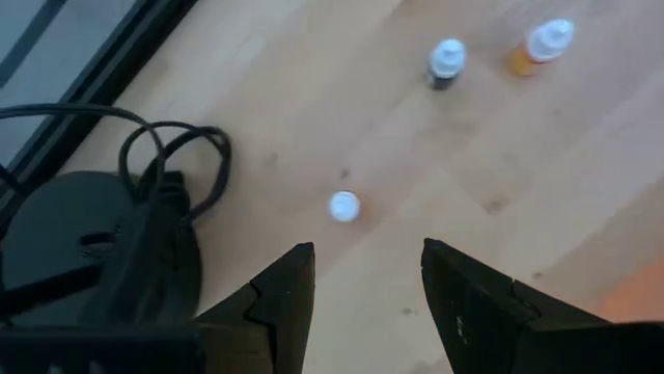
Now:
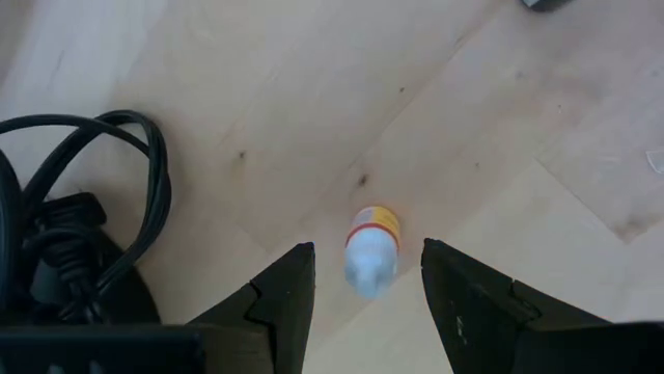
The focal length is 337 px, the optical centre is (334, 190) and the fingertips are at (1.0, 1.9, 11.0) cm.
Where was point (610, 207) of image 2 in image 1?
[481, 193]
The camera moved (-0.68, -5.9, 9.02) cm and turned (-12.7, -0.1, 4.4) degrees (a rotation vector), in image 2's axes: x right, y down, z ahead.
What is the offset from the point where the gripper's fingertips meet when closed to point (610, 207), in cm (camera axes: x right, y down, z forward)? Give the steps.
In image 1: (481, 193)
Lens distortion: small
Without the rotation = (481, 193) rotated by (12.7, 0.1, -4.4) degrees = (483, 105)
Shift in x = 483 − 610 = -127 px
Pixels from centre = 483 − 334 = 149 px
Depth = (focal length × move right − pixels from centre × move ahead) ÷ shift = (337 × (-0.68) − 149 × 9.02) ÷ (-127) = (-229.16 − 1343.98) ÷ (-127) = -1573.14 ÷ (-127) = 12.4 cm
Right of the camera = (x − centre x) × depth ÷ focal length = (610 − 334) × 12.4 ÷ 337 = 10.2 cm
Down from the camera = (y − centre y) × depth ÷ focal length = (207 − 190) × 12.4 ÷ 337 = 0.6 cm
Offset = (right, down, depth) − fingertips = (10.2, 0.6, 12.4) − (1.0, 1.9, 11.0) = (9.2, -1.3, 1.4) cm
Between the fingers? no
